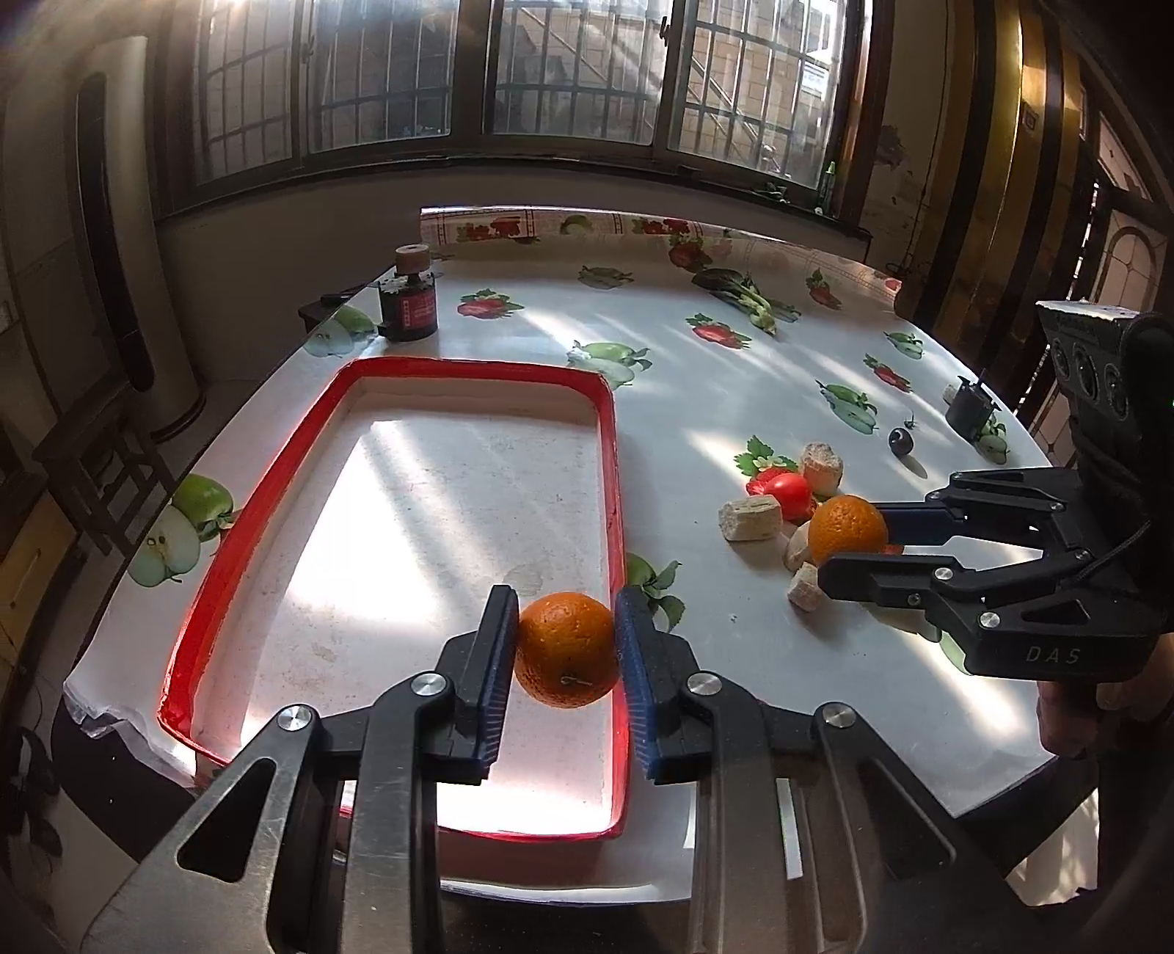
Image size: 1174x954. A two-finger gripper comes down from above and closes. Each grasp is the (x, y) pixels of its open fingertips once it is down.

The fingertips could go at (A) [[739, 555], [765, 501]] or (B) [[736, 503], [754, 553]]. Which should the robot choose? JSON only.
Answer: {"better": "B", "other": "slips"}

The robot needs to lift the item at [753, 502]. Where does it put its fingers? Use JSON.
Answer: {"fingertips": [[735, 491], [764, 567]]}

